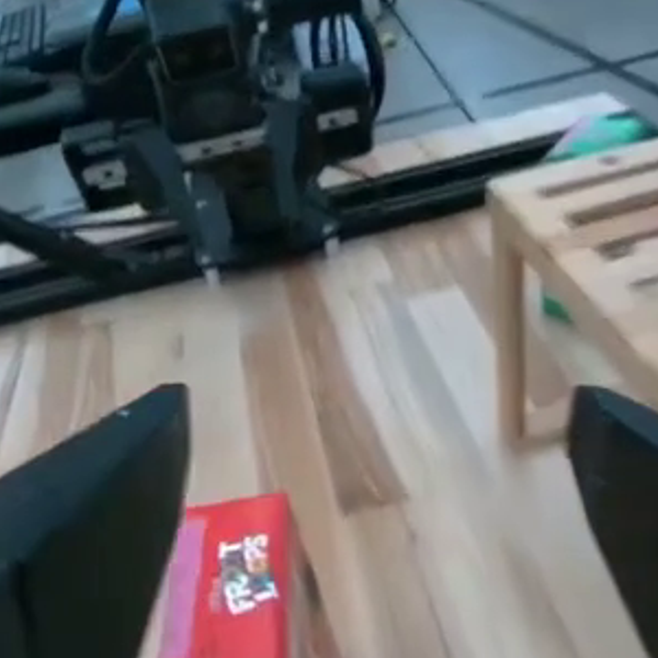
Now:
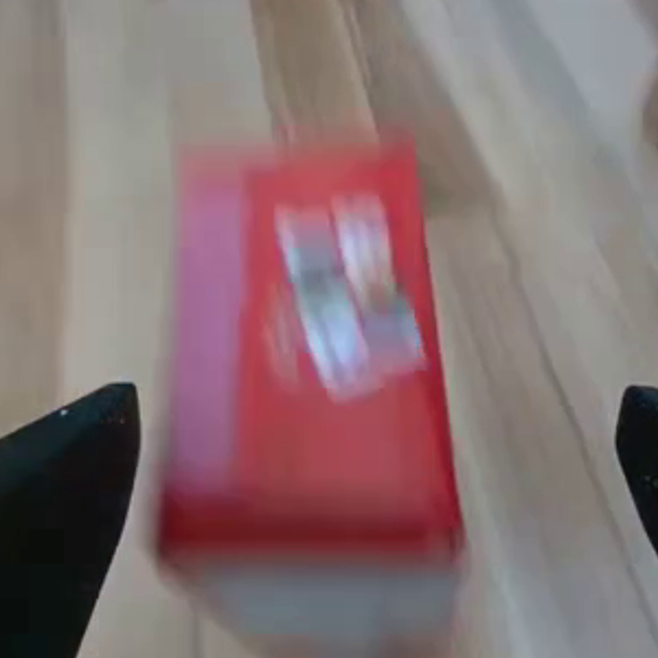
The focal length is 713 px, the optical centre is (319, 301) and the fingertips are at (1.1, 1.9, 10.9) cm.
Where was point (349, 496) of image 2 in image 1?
out of view
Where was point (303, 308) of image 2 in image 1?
[226, 582]
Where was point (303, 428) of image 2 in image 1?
[220, 628]
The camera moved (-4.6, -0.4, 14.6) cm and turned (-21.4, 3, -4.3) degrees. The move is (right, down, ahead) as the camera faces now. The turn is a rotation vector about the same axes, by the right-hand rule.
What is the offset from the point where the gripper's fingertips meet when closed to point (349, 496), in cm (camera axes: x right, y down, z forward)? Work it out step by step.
In image 1: out of view, so can't triangulate
Depth by eye ≈ 8.8 cm
Right of the camera = (x - centre x) × depth / focal length = (349 - 319) × 8.8 / 713 = 0.4 cm
Down from the camera = (y - centre y) × depth / focal length = (496 - 301) × 8.8 / 713 = 2.4 cm
Offset = (right, down, depth) - fingertips = (0.4, 2.4, 8.8) - (1.1, 1.9, 10.9) = (-0.7, 0.5, -2.1) cm
Would the fingertips close on that exact spot? yes
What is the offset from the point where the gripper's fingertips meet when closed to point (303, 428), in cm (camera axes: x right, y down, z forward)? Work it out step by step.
In image 1: (220, 628)
Lens distortion: small
Corrected for the turn = (220, 628) rotated by (21.4, -3, 4.3) degrees = (179, 334)
Disparity in x = 179 - 303 = -124 px
Pixels from centre = 179 - 319 = -140 px
Depth = (focal length × move right - pixels from centre × move ahead) / disparity = (713 × (-4.6) - (-140) × 14.6) / (-124) = (-3279.8 - (-2044)) / (-124) = -1235.8 / (-124) = 10.0 cm
Right of the camera = (x - centre x) × depth / focal length = (303 - 319) × 10.0 / 713 = -0.2 cm
Down from the camera = (y - centre y) × depth / focal length = (428 - 301) × 10.0 / 713 = 1.8 cm
Offset = (right, down, depth) - fingertips = (-0.2, 1.8, 10.0) - (1.1, 1.9, 10.9) = (-1.3, -0.1, -0.9) cm
Would the fingertips close on that exact spot? yes
